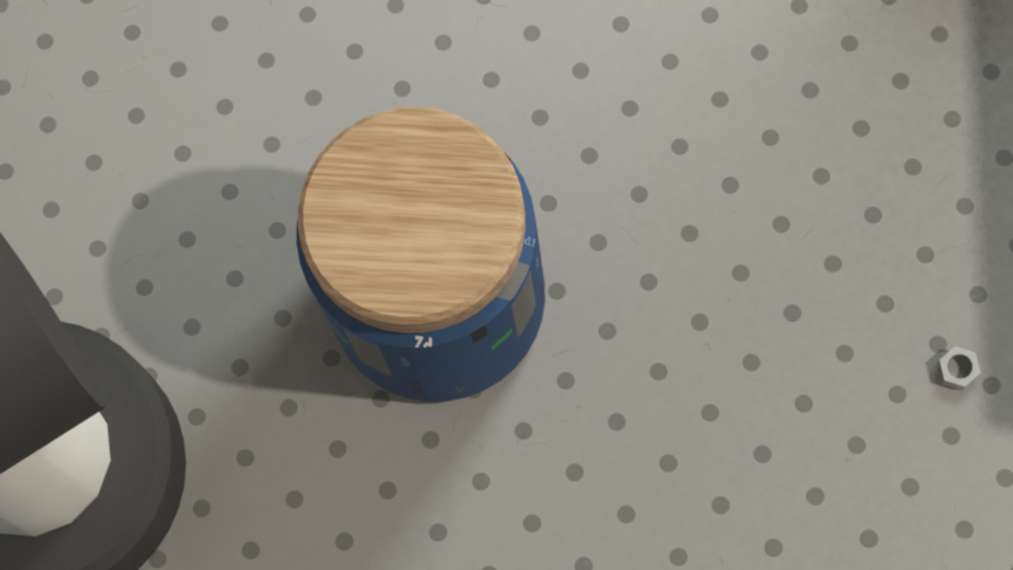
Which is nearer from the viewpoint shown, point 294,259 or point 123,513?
point 123,513

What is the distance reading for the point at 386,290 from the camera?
695 millimetres

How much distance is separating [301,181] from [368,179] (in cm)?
12.1

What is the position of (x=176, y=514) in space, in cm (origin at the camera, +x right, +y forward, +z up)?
(-11.6, 78.8, -8.0)

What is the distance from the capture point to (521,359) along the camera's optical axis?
79.4 centimetres

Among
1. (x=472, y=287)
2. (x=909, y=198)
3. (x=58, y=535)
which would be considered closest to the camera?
(x=472, y=287)

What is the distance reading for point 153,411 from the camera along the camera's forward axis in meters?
0.767

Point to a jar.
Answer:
[423, 253]

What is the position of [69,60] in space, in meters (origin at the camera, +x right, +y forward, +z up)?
(-0.163, 0.839, 0.084)

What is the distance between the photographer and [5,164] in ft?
2.721

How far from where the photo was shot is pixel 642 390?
0.795 metres

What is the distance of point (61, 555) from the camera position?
0.755 metres

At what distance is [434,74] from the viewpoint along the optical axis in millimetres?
830

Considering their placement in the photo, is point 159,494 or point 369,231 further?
point 159,494

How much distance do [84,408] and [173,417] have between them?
0.150 m

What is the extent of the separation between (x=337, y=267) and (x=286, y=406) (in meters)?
0.116

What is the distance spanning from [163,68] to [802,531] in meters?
0.290

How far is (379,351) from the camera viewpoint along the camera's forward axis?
28.56 inches
